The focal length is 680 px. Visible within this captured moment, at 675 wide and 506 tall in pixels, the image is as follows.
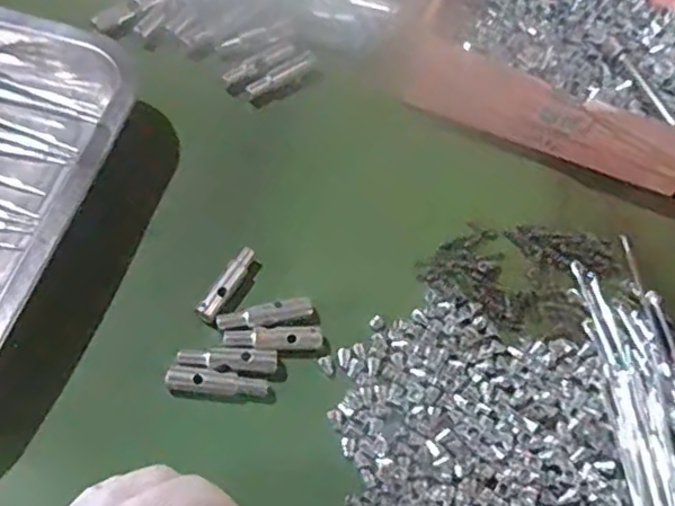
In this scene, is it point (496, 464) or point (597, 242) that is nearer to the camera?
point (496, 464)

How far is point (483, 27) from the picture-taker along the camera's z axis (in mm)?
448

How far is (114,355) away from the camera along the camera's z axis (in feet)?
1.151

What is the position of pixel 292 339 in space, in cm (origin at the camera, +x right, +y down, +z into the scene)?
(-2.5, 4.6, 34.6)

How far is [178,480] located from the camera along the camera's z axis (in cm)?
26.5

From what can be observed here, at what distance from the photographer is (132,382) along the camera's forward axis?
1.178ft

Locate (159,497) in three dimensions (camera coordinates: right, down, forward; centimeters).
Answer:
(-7.2, 9.9, 25.7)

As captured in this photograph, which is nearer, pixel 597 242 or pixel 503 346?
pixel 503 346

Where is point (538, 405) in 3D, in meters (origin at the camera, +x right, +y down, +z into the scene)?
(0.101, 0.080, 0.352)

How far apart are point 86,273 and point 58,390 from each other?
0.061 m

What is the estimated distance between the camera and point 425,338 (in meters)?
0.360

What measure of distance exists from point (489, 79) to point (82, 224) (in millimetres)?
244

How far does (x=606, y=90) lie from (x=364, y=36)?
150 mm

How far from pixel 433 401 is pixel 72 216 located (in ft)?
0.670

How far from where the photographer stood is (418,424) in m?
0.338

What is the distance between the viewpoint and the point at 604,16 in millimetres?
478

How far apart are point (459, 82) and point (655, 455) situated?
23.2cm

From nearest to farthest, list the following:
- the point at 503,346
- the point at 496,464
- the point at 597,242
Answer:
the point at 496,464 < the point at 503,346 < the point at 597,242

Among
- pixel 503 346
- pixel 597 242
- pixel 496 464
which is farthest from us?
pixel 597 242

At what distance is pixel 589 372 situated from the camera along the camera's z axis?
36.4cm

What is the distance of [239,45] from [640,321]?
285mm

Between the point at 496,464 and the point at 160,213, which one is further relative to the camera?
the point at 160,213

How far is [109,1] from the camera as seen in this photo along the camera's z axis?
0.445 m
